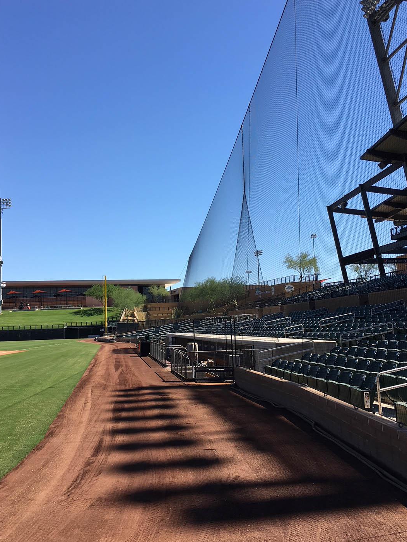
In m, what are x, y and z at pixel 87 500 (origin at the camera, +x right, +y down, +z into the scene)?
(-1.50, 2.96, 5.26)

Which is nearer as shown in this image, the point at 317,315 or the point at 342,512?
the point at 342,512

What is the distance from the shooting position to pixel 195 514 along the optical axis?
4676mm

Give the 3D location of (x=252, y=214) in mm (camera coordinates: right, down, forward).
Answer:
(4393, -5092, 36819)

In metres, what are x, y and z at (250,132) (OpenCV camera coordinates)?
(3.99, -11.81, 34.57)

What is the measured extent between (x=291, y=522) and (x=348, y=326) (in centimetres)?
1278

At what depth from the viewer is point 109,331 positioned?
60.0 m

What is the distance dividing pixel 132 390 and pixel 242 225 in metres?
26.9

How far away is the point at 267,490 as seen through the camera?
17.1 ft

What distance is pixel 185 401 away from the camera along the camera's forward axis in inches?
459

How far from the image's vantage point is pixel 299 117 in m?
29.6

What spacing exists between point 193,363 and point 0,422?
8627mm

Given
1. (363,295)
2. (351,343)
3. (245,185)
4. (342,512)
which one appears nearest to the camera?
(342,512)

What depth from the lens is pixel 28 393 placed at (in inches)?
520

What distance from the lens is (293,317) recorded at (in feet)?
89.7

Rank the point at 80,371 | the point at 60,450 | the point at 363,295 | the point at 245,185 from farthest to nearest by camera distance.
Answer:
the point at 245,185 > the point at 363,295 > the point at 80,371 > the point at 60,450

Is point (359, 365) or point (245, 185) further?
point (245, 185)

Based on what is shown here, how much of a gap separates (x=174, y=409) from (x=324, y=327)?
10.5 metres

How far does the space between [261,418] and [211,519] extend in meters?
4.63

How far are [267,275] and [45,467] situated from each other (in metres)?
33.4

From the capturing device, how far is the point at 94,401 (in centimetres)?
1246

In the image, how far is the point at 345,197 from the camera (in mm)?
33422
